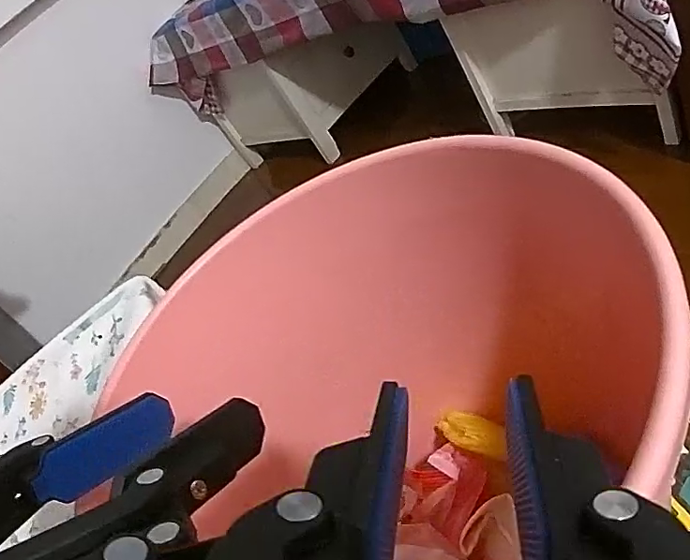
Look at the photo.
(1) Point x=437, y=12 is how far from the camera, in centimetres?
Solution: approximately 89.7cm
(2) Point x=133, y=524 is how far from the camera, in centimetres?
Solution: approximately 10.6cm
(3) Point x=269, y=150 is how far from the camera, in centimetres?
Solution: approximately 176.8cm
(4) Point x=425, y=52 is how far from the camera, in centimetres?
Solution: approximately 163.3cm
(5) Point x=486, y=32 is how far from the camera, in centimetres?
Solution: approximately 93.3cm
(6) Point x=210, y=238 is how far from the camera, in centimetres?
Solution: approximately 159.2cm
